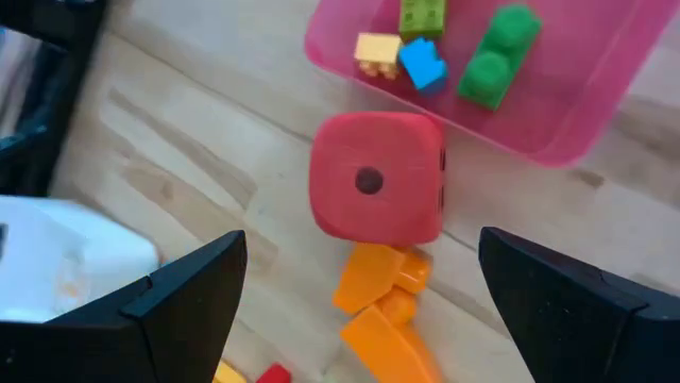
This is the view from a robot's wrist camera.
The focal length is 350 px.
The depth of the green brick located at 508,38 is 217 millimetres.
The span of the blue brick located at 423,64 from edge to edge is 23 millimetres.
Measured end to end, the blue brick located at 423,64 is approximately 39 millimetres.
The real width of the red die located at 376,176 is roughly 81 millimetres.
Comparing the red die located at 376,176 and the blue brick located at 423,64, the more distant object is the blue brick.
